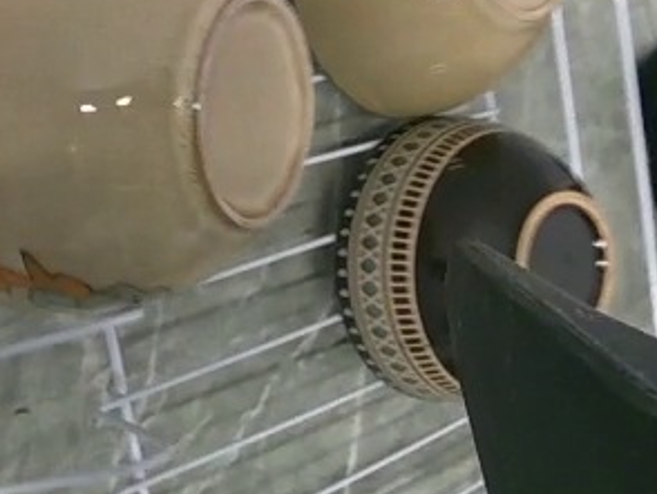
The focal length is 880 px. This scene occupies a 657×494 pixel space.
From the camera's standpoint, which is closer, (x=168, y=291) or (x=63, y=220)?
(x=63, y=220)

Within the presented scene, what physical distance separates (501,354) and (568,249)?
20.1 cm

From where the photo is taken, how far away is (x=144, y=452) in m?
0.316

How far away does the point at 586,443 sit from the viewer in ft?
0.320

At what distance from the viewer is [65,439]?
0.296 m

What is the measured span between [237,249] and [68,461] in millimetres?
128

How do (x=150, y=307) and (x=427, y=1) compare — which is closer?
(x=427, y=1)

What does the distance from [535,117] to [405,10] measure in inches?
6.26

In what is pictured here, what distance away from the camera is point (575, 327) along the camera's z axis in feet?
0.352

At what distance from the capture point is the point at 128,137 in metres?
0.180

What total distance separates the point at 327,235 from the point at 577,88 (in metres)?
0.169

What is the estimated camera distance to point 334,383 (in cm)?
36.6

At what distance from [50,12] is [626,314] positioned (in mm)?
382

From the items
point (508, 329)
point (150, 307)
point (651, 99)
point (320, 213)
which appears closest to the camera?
point (508, 329)

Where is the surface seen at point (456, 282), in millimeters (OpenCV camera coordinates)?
(21, 6, 149)

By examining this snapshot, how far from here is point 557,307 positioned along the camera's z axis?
0.376 feet

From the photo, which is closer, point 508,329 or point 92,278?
point 508,329

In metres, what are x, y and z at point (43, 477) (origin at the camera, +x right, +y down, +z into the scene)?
(-0.096, 0.077, 0.293)

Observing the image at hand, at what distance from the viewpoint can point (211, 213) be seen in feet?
0.646

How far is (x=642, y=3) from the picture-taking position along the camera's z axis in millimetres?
472

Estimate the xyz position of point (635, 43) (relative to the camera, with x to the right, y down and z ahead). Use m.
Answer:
(0.161, -0.108, 0.470)

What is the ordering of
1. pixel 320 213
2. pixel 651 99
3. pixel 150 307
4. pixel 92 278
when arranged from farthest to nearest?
pixel 651 99, pixel 320 213, pixel 150 307, pixel 92 278

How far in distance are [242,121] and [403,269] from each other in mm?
121
